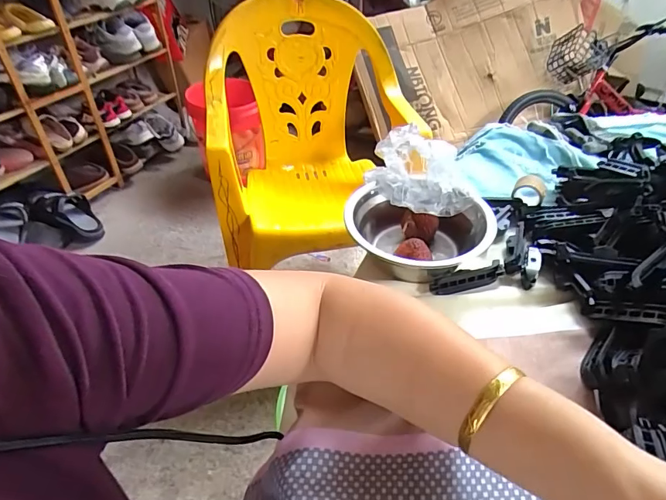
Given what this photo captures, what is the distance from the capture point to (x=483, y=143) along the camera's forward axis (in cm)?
58.5

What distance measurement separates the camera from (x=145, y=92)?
7.332 feet

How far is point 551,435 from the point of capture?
0.641 feet

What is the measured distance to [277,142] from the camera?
145.1cm

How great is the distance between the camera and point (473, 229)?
0.424 metres

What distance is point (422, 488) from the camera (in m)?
0.262

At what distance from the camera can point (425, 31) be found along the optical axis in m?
2.103

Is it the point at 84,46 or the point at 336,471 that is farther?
the point at 84,46

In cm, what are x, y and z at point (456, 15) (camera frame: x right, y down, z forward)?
(61.5, -115.5, 209.0)

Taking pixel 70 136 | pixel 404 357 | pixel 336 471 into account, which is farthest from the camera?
pixel 70 136

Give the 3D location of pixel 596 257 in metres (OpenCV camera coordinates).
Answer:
(0.236, 0.007, 0.370)

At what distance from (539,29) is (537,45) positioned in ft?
0.258

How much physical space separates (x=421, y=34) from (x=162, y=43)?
4.256 ft

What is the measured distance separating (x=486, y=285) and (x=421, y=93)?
1.854 metres

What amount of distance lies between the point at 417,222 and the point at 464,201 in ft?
0.166

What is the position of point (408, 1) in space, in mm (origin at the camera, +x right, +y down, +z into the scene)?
(430, -1402, 2412)

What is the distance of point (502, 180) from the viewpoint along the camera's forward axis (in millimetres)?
532

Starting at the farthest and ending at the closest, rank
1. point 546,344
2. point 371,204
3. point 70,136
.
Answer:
point 70,136
point 371,204
point 546,344

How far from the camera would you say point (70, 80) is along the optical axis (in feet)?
5.718

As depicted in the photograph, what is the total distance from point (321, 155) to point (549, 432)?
1.320 metres

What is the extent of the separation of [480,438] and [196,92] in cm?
198.3

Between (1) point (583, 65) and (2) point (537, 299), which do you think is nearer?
(2) point (537, 299)
